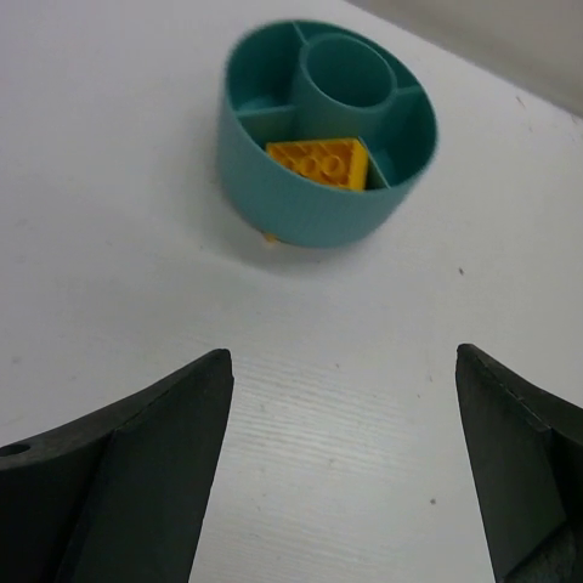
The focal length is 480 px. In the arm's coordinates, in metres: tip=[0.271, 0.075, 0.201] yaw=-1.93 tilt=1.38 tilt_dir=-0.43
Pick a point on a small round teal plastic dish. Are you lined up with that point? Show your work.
Small round teal plastic dish: pixel (305, 79)
Where the gripper would land, going straight down: (256, 455)
Gap right in the picture ≈ -0.009 m (measured in the arm's xy plane; from this camera angle, the point appears right of the landing spot)
Gap up in the picture ≈ 0.194 m
Picture right, in the arm's axes = (cos(yaw), sin(yaw)) = (cos(-1.93), sin(-1.93)) = (-0.352, -0.936)
Picture up, in the arm's axes = (-sin(yaw), cos(yaw)) = (0.936, -0.352)
Move = gap right × picture right + gap up × picture up = -0.009 × (-0.352, -0.936) + 0.194 × (0.936, -0.352) = (0.185, -0.060) m
Target = tip + move = (0.271, 0.075) + (0.185, -0.060) = (0.456, 0.015) m
Length of the move = √(0.185² + (-0.060)²) = 0.194 m
Lined up (within 0.02 m)? 0.194 ≥ 0.02, so no
